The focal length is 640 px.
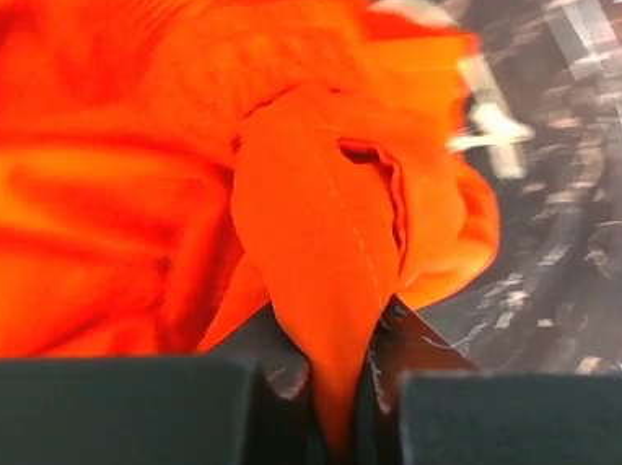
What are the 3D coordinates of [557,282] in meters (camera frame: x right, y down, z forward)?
(0.160, 0.032, 0.404)

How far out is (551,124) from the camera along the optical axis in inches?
15.13

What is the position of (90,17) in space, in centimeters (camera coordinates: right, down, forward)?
(-8.2, -8.0, 23.6)

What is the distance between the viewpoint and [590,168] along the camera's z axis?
400 millimetres

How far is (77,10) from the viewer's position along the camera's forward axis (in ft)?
0.778

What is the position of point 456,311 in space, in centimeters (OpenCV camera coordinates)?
(8.8, 4.7, 38.1)

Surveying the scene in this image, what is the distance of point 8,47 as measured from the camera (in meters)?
0.244

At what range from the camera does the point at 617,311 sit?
0.426m

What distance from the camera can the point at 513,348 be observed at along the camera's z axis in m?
0.400

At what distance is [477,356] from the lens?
0.392 metres

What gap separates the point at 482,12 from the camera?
356mm

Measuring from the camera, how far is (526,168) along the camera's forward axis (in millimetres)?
383
